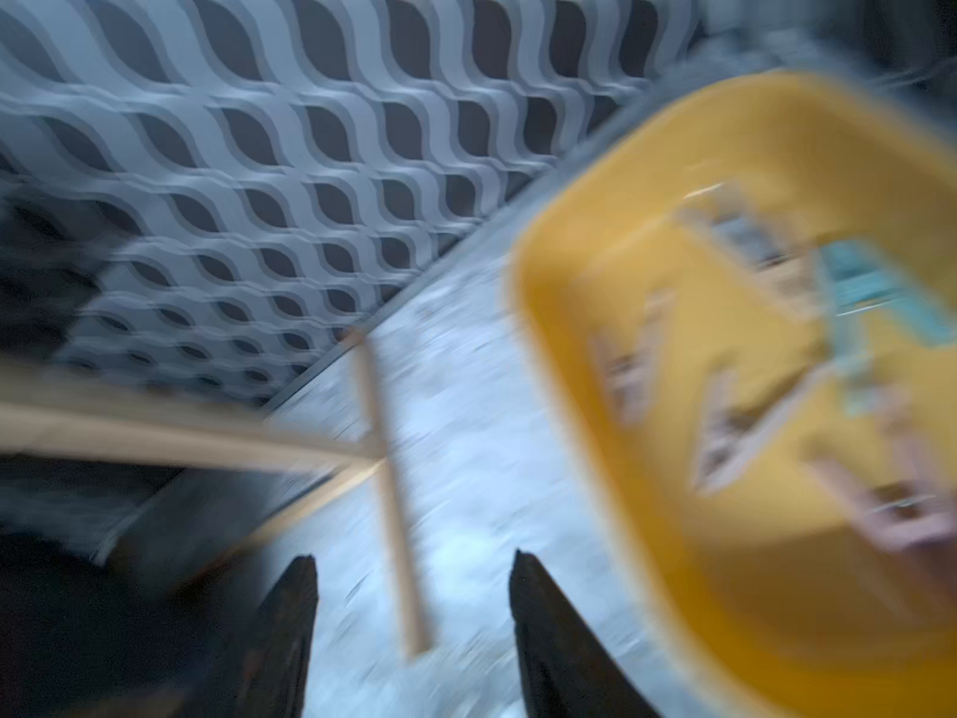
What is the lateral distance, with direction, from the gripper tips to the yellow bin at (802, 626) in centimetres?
16.4 centimeters right
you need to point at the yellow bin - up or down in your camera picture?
down
